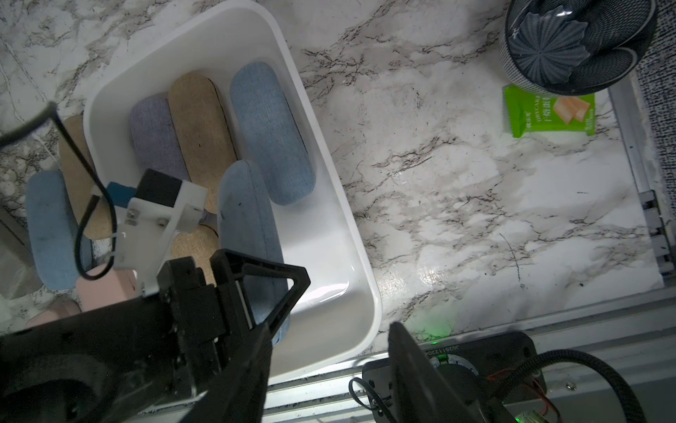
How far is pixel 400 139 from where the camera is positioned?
0.950ft

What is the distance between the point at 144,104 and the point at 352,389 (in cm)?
42.9

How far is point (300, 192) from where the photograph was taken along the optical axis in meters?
0.275

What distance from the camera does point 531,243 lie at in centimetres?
27.4

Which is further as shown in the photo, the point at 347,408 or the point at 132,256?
the point at 347,408

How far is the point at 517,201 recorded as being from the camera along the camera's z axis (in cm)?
27.4

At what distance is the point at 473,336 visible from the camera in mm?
287

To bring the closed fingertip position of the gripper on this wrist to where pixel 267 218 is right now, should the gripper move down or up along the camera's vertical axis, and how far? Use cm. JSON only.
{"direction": "up", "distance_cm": 4.2}

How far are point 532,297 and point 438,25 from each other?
31.6 centimetres

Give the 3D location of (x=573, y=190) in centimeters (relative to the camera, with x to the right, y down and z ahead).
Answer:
(27.2, -1.7, 26.5)

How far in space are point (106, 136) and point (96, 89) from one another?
47 millimetres

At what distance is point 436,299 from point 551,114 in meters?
0.227

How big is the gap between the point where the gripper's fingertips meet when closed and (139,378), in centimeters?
10.6

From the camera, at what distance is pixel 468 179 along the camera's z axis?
280 millimetres

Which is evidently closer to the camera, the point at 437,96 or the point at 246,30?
the point at 246,30

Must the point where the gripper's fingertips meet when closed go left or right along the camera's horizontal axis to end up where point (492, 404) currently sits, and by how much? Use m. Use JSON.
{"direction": "right", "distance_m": 0.042}

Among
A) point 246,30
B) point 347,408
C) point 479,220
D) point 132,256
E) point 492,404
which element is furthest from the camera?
point 347,408

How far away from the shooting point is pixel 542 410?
0.859 ft

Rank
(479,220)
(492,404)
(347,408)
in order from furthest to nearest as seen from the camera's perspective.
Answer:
(347,408) > (479,220) > (492,404)

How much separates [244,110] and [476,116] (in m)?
0.270

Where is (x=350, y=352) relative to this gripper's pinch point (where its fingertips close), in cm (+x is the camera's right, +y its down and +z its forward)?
(1.9, 8.2, 13.7)

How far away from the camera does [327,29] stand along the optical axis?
0.974 feet

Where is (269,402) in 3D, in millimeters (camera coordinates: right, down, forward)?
(-85, 254, 329)

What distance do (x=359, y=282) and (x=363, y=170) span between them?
0.430ft

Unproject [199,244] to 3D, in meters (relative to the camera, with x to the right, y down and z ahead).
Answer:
(-0.159, 0.042, 0.288)

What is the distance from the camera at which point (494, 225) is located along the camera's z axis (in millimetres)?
279

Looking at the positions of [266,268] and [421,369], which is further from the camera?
[266,268]
